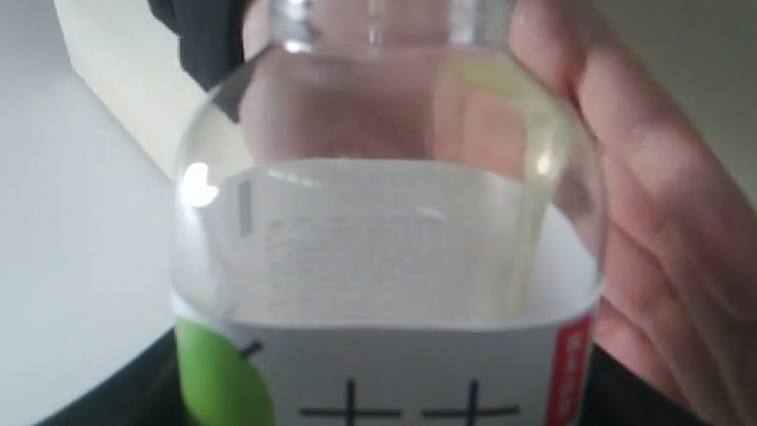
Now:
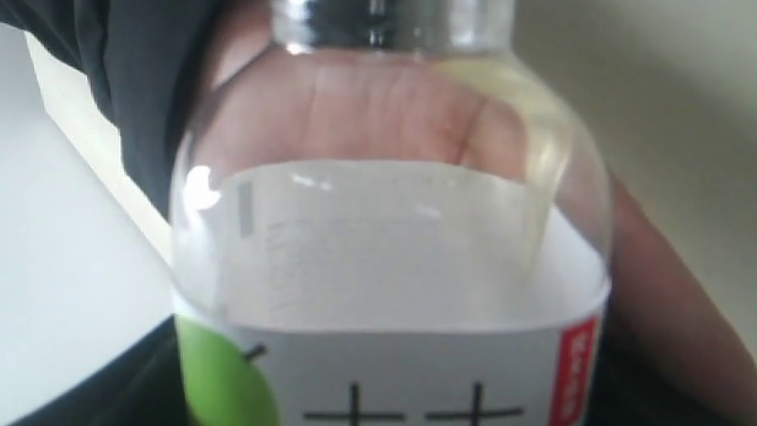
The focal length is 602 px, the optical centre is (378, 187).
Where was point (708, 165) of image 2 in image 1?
[741, 21]
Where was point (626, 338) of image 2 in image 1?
moved
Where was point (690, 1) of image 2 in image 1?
out of view
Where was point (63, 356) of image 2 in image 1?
[106, 299]
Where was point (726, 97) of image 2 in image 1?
out of view
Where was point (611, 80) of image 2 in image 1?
out of view
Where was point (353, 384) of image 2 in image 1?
moved
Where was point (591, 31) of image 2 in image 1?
out of view
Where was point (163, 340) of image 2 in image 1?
on the gripper
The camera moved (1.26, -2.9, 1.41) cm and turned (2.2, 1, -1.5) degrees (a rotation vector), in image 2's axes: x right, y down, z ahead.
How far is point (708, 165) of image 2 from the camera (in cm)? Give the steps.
In image 1: (741, 21)
Lens distortion: small
Without the rotation = (741, 21) rotated by (-2.2, -1, 1.5) degrees = (727, 56)
Disparity in y = 56 - 165 = -109 px
Pixels from centre = 56 - 187 = -131 px
Depth = (focal length * move down - pixels from centre * move ahead) / disparity = (602 * (-2.9) - (-131) * 1.41) / (-109) = (-1745.8 - (-184.71)) / (-109) = -1561.09 / (-109) = 14.3 cm
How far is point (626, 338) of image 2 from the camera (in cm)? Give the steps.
In image 1: it moved, so can't triangulate
Depth: about 9.8 cm
